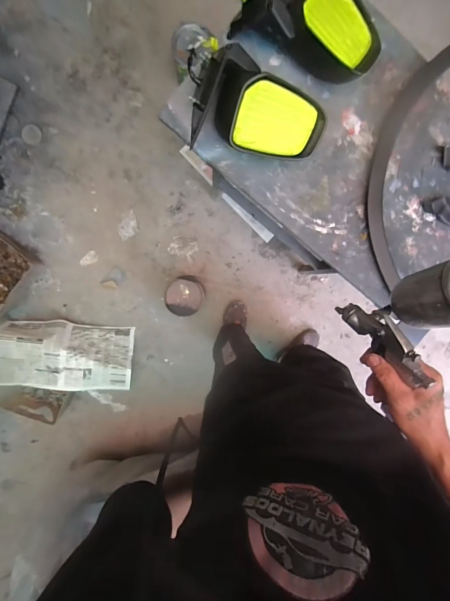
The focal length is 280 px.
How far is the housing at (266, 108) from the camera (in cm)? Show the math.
Opposite edges: (191, 114), (325, 115)
Actual span ≈ 30.2 cm
Span in pixels = sqrt((325 - 191)^2 + (115 - 114)^2) = 134 px
Distance from the camera = focal length * actual span / span in pixels = 280 * 30.2 / 134 = 63.1 cm
